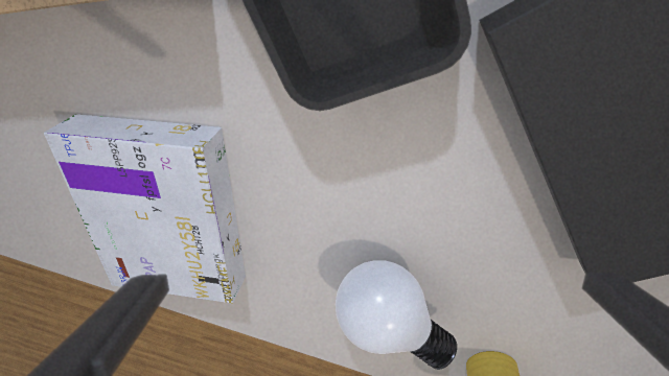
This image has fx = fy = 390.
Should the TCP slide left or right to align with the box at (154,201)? Going by the photo, left.
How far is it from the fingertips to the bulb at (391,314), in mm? About 144mm.
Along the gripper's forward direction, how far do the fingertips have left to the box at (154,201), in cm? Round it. It's 14cm.
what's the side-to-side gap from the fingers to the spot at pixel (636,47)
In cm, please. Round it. Probably 10cm to the right.
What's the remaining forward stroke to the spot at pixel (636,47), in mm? 80mm in the pointing direction.
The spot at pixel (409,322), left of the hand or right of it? Right, no doubt.
